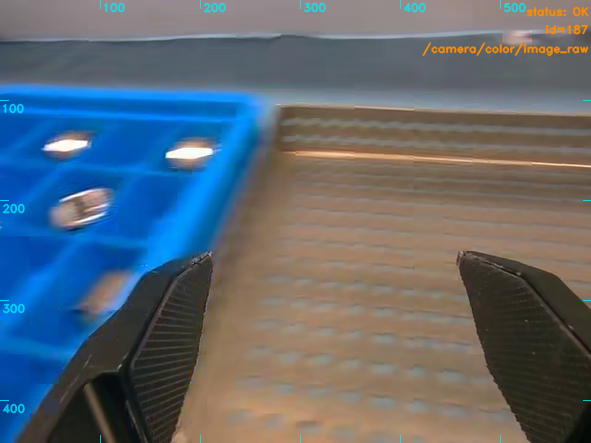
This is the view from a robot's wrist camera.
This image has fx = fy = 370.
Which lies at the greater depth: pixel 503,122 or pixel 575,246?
pixel 503,122
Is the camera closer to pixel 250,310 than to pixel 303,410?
No.
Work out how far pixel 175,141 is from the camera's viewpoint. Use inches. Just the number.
10.6
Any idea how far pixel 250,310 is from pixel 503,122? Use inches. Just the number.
9.9
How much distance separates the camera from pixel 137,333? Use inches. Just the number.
2.4
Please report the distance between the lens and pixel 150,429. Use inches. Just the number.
2.5
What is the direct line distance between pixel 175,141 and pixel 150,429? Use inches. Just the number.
9.3
